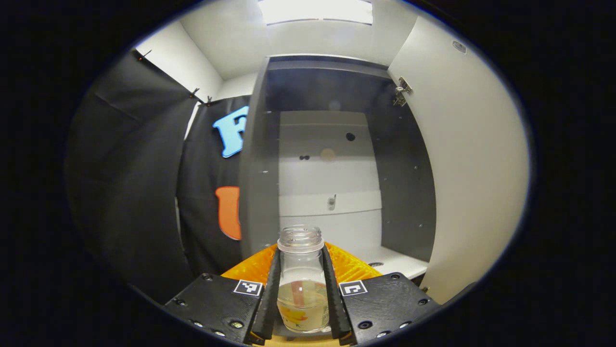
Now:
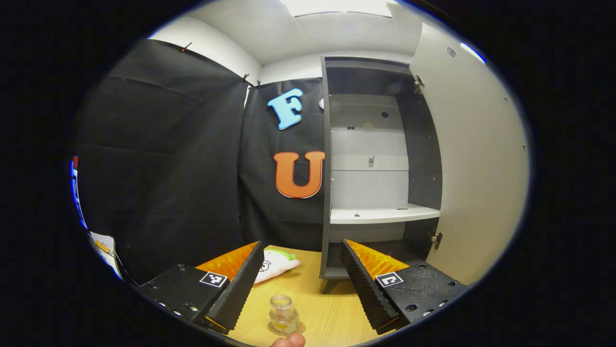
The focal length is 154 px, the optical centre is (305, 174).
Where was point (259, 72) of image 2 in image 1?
[217, 87]
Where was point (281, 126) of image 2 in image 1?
[225, 153]
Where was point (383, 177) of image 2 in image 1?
[348, 221]
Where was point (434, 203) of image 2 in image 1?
[421, 255]
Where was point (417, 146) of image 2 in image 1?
[395, 178]
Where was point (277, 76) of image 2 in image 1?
[233, 92]
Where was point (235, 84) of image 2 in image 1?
[182, 100]
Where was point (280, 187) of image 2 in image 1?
[225, 228]
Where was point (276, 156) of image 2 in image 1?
[218, 191]
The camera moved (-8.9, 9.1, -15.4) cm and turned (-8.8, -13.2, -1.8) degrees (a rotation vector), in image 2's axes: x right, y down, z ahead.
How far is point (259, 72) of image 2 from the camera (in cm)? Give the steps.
Match in image 1: (217, 87)
Lens distortion: too large to triangulate
Estimated depth ≈ 148.7 cm
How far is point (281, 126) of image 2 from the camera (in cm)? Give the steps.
Match in image 1: (225, 153)
Lens distortion: too large to triangulate
Estimated depth ≈ 92.8 cm
